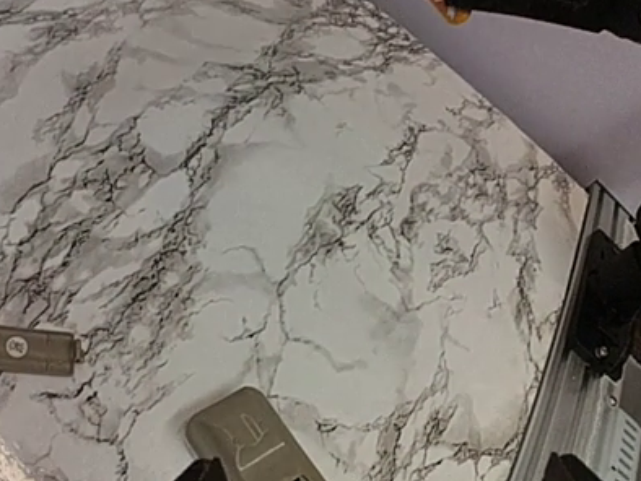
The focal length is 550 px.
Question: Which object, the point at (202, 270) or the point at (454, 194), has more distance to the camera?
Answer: The point at (454, 194).

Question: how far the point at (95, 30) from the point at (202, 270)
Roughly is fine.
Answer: 0.23 meters.

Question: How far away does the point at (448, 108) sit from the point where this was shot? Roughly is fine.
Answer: 0.58 meters.

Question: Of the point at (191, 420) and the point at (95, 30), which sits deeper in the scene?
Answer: The point at (95, 30).

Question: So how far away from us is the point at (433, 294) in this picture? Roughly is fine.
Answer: 0.41 meters.

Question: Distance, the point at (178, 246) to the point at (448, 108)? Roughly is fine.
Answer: 0.37 meters.

